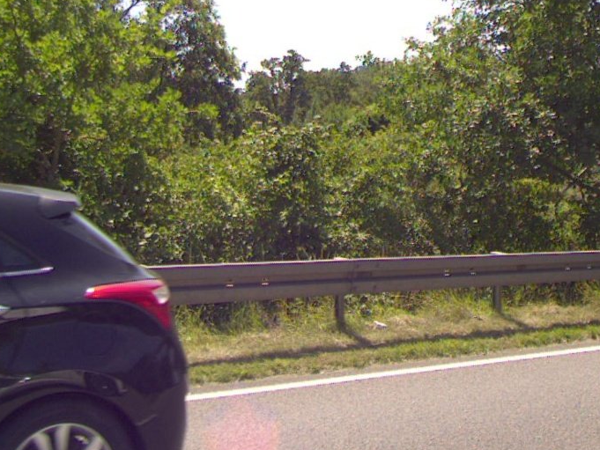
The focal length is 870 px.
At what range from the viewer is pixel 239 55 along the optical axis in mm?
31984

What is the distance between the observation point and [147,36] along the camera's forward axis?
10.5 m

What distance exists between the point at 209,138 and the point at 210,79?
68.7 feet

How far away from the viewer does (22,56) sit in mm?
10418

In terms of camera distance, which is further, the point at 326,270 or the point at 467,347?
the point at 467,347

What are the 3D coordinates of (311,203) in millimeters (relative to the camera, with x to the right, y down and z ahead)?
(145, -292, 12093)

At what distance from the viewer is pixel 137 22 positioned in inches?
391

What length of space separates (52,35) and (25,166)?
1.68 m

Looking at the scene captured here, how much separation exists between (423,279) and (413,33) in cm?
1124

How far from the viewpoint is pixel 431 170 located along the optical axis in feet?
51.0

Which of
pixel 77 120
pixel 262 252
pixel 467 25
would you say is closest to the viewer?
pixel 262 252

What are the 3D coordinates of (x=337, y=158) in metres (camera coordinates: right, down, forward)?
(0.56, -0.99, 13.53)

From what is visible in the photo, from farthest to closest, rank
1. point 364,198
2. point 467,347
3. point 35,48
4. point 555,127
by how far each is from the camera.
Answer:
point 364,198 → point 555,127 → point 35,48 → point 467,347

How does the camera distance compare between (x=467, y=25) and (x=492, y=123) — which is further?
(x=467, y=25)

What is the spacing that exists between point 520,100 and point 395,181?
222 cm

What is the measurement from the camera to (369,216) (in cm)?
1326

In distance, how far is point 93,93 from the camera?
10585mm

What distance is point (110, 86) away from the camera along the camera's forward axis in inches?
441

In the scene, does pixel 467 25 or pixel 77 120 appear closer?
pixel 77 120

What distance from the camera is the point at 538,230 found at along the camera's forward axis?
17453 mm

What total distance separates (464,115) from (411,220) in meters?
2.02

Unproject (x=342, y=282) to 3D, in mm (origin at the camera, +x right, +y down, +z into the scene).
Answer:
(195, 258, 4181)

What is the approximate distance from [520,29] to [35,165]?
8.32m
